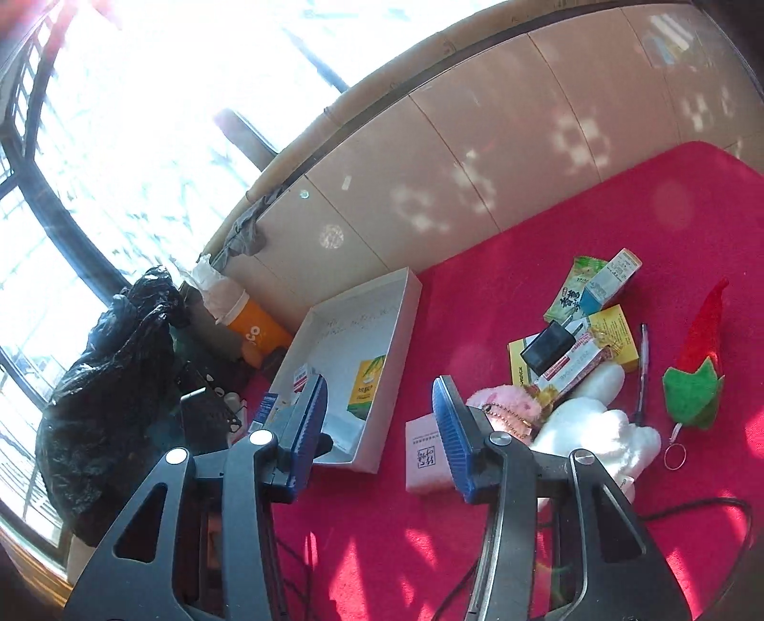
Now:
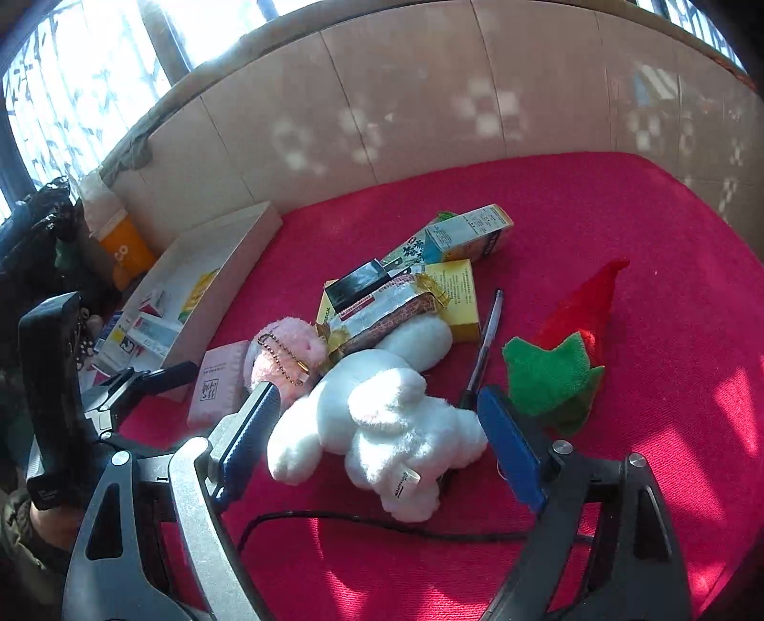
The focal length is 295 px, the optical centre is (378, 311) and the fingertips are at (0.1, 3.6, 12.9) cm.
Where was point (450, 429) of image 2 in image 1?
[645, 443]
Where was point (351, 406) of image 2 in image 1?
[583, 444]
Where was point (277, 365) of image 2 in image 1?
[509, 427]
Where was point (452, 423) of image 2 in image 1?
[645, 439]
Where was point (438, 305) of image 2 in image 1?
[614, 353]
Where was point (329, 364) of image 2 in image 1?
[544, 416]
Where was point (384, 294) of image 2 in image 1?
[576, 353]
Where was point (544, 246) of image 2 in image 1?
[662, 272]
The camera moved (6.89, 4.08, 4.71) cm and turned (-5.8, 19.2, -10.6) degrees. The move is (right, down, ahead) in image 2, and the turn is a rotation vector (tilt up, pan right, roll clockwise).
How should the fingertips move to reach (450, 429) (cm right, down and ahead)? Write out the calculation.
Match in image 1: (645, 443)
Lens distortion: too large to triangulate
Estimated depth ≈ 11.2 cm
Right of the camera ≈ 3.0 cm
Down from the camera ≈ 4.9 cm
From the fingertips = (right, down, depth) - fingertips = (3.0, 4.9, 11.2) - (0.1, 3.6, 12.9) = (2.9, 1.3, -1.7) cm
Is that point where the fingertips would close? maybe
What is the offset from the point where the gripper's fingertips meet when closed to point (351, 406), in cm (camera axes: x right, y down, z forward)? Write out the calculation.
Match in image 1: (583, 444)
Lens distortion: too large to triangulate
Estimated depth ≈ 12.0 cm
Right of the camera = (x - centre x) * depth / focal length = (351 - 378) * 12.0 / 295 = -1.1 cm
Down from the camera = (y - centre y) * depth / focal length = (406 - 311) * 12.0 / 295 = 3.9 cm
From the fingertips = (right, down, depth) - fingertips = (-1.1, 3.9, 12.0) - (0.1, 3.6, 12.9) = (-1.2, 0.3, -0.9) cm
Is that point where the fingertips would close? yes
